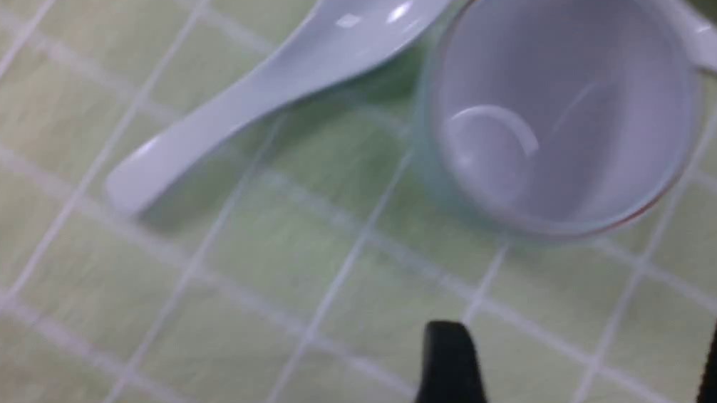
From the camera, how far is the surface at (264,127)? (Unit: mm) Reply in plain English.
In camera coordinates, the surface at (264,127) has a depth of 241 mm.
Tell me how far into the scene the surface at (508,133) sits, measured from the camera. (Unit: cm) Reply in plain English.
The distance between the lens and the surface at (508,133) is 24.4 cm.
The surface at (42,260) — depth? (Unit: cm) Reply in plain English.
In camera coordinates, the surface at (42,260) has a depth of 22.9 cm.
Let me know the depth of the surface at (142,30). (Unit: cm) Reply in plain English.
The estimated depth of the surface at (142,30) from the camera is 24.4 cm.
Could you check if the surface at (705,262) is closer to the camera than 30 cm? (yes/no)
yes
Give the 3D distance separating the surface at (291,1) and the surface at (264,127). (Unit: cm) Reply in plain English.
The estimated distance from the surface at (264,127) to the surface at (291,1) is 5.1 cm.
